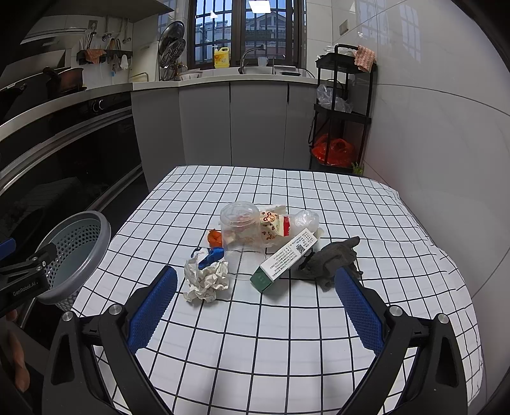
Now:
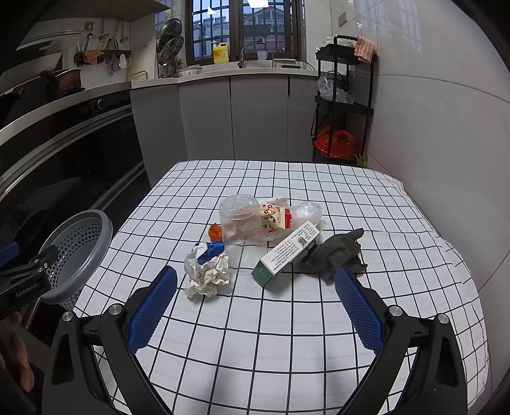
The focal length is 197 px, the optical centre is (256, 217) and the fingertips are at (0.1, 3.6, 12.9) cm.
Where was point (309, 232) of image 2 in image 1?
[307, 240]
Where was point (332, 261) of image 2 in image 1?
[329, 267]
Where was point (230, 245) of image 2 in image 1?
[229, 251]
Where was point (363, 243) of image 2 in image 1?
[359, 251]
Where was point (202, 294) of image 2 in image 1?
[201, 299]
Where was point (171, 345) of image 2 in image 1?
[171, 348]
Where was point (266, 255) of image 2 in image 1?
[266, 262]
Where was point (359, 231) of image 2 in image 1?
[355, 240]
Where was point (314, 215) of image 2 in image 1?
[312, 223]
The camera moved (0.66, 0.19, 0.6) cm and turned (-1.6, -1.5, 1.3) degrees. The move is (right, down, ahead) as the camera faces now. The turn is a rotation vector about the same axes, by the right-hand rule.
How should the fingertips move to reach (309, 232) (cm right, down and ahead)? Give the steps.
In image 1: (307, 240)
Lens distortion: small
Corrected for the turn = (307, 240) rotated by (1.6, 1.5, -1.3) degrees = (313, 233)
Disparity in x = 313 - 309 = 4 px, too small to triangulate
Depth by eye: about 25.9 cm
Right of the camera: about 7.3 cm
Down from the camera: about 2.0 cm
Offset = (right, down, depth) - fingertips = (7.3, 2.0, 25.9) - (0.1, 3.6, 12.9) = (7.2, -1.6, 13.0) cm
Is that point where the fingertips would close? no
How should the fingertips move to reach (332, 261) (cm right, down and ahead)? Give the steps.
In image 1: (329, 267)
Lens distortion: small
Corrected for the turn = (329, 267) rotated by (1.6, 1.5, -1.3) degrees = (335, 260)
Disparity in x = 335 - 332 = 3 px, too small to triangulate
Depth by eye: about 23.1 cm
Right of the camera: about 9.7 cm
Down from the camera: about 5.4 cm
Offset = (right, down, depth) - fingertips = (9.7, 5.4, 23.1) - (0.1, 3.6, 12.9) = (9.6, 1.8, 10.2) cm
Is that point where the fingertips would close? no
